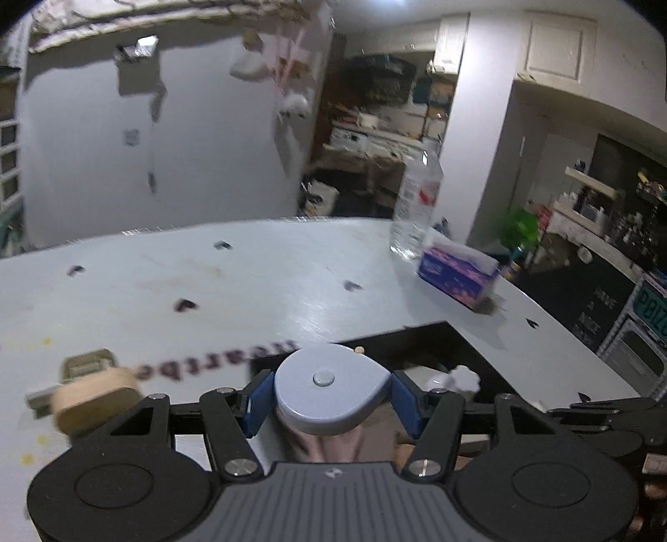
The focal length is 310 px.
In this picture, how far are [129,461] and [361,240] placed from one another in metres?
0.576

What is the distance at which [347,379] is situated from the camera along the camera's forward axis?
0.132 meters

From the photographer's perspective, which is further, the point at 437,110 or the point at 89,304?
the point at 437,110

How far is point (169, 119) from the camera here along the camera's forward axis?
80.3cm

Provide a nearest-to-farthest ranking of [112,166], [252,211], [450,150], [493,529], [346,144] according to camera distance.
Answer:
[493,529] < [112,166] < [252,211] < [450,150] < [346,144]

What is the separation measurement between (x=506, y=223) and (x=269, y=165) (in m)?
1.521

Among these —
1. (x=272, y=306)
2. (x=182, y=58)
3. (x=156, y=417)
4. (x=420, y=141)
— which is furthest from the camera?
(x=420, y=141)

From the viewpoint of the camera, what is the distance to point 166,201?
0.963 metres

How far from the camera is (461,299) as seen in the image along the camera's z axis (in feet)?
1.514

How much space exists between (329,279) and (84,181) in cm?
99.1

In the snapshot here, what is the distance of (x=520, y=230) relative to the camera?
5.429ft

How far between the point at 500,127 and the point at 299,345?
172.7cm

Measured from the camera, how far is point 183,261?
42.8cm

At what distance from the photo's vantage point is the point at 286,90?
908mm

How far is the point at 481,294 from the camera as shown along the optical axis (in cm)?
44.3

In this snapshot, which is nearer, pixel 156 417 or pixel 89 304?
pixel 156 417

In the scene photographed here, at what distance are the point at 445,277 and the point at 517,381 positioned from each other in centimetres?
20.2

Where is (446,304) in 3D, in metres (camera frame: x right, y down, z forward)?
(0.174, 0.001, 0.456)

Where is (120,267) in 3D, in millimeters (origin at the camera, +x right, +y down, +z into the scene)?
(-317, -54, 385)

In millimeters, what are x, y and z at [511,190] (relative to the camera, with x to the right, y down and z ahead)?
(1116, -713, 1629)

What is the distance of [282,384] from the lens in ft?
0.423

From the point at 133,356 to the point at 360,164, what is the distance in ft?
3.615

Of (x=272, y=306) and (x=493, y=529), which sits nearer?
(x=493, y=529)
